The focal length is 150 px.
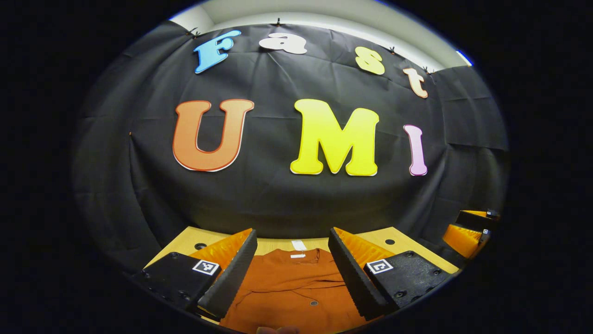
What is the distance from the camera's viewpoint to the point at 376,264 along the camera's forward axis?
0.062m

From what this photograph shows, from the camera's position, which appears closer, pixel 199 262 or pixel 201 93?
pixel 199 262

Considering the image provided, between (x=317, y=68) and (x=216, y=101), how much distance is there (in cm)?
44.0

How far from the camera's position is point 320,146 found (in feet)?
1.693

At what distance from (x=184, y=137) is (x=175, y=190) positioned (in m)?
0.249

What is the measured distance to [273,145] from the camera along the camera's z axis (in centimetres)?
49.5

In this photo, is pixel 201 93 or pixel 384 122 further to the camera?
pixel 384 122

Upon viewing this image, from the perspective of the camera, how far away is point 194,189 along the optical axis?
46.8 cm

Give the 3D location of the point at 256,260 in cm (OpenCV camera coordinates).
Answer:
(-14.7, 39.4, 45.3)

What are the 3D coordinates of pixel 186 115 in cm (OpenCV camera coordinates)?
(-42.8, -24.3, 43.1)

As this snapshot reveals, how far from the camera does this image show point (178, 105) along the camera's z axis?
16.46 inches

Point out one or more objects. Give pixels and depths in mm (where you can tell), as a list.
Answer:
- rust-orange shirt (296, 288)
- wooden table (274, 245): 568 mm

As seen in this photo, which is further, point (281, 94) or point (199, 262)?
point (281, 94)

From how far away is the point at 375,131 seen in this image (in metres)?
0.533

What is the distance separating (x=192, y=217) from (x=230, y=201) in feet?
0.838

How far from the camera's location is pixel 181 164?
445 millimetres

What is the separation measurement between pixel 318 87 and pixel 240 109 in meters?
0.316

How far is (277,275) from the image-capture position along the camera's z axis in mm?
378
